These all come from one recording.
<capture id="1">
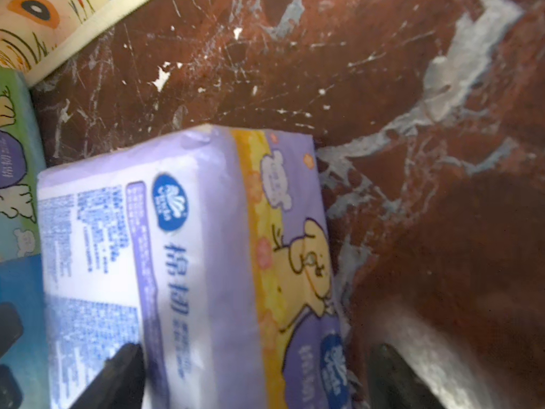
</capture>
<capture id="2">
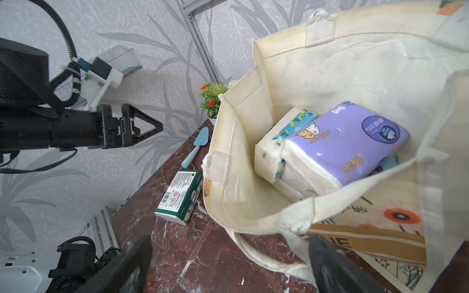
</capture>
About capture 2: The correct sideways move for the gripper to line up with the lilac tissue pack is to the right.
